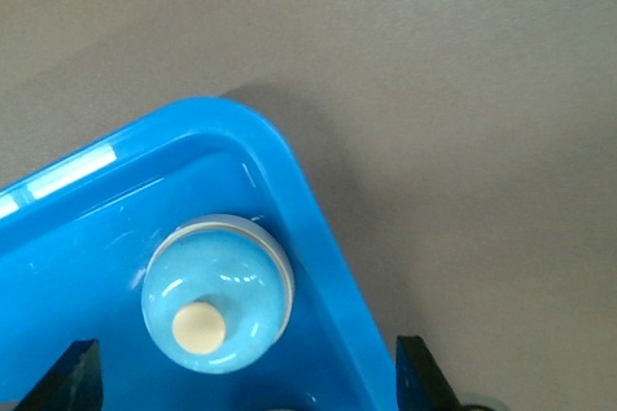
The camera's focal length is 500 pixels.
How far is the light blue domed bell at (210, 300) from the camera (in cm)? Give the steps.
Actual size ≈ 6.2 cm
Edges: (161, 350), (272, 238)
Apparent size = √((272 - 161)² + (350 - 238)²) = 158 px
Distance = focal length · actual size / apparent size = 500 · 6.2 / 158 = 19.6 cm
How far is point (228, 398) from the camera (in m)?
0.235
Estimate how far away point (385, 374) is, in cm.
19.4
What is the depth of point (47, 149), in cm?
22.8
